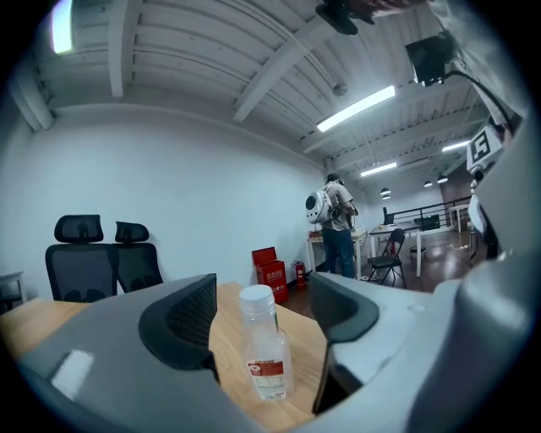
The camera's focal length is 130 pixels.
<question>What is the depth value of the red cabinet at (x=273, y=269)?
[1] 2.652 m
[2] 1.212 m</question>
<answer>2</answer>
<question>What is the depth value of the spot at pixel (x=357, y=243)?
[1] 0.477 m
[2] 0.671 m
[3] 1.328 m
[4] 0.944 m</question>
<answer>3</answer>
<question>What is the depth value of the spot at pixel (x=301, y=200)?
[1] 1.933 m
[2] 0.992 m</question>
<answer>1</answer>
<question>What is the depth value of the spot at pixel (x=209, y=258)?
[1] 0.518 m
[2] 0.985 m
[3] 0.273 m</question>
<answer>2</answer>
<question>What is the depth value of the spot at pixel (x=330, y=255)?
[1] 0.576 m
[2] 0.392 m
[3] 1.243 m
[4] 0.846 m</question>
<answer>3</answer>
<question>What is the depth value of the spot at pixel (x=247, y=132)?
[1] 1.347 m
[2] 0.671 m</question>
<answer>1</answer>
